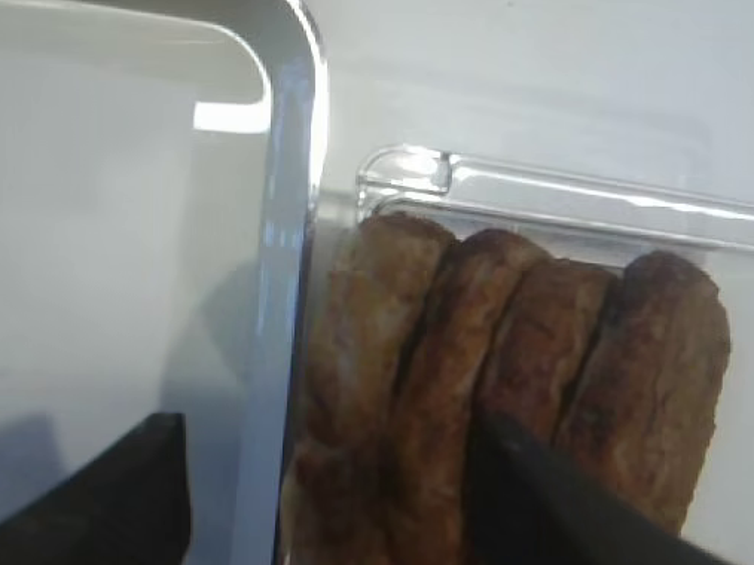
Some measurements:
Work out how far the gripper fingertips are from the patties located at x=510, y=387.
0.048 m
